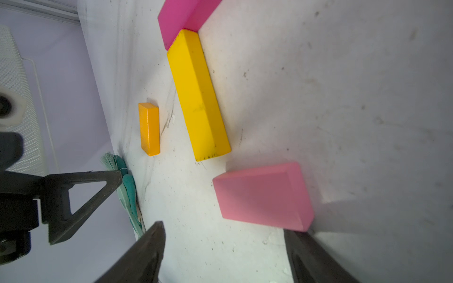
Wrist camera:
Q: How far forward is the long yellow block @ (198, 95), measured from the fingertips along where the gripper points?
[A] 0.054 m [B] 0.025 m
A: [A] 0.054 m
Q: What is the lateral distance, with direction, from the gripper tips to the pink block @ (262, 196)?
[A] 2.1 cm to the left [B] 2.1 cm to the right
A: [B] 2.1 cm to the right
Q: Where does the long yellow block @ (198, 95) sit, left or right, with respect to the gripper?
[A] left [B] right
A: [A] left
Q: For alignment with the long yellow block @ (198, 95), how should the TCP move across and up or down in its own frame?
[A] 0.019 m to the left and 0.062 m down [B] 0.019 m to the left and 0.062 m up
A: [B] 0.019 m to the left and 0.062 m up
